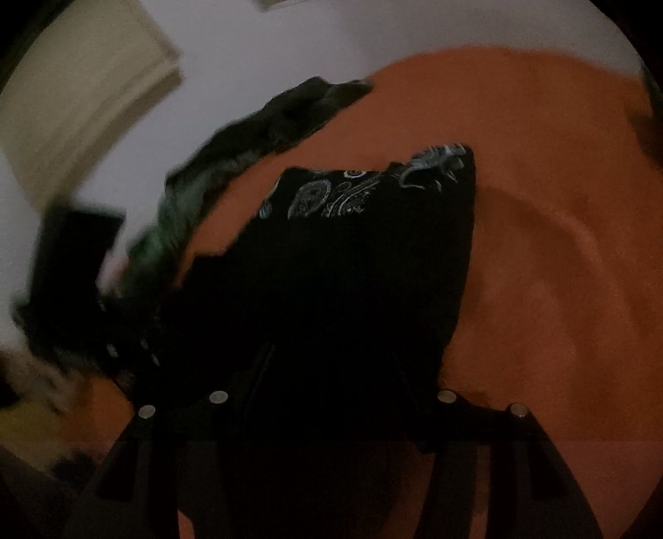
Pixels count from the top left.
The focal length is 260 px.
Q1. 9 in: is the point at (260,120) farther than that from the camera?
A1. yes

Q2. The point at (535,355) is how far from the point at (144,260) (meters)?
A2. 0.482 m

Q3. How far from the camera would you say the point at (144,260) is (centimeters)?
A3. 33.4 cm

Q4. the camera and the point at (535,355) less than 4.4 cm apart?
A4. no

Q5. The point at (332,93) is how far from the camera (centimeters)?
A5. 47.6 cm

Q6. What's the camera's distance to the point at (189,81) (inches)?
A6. 19.9 in

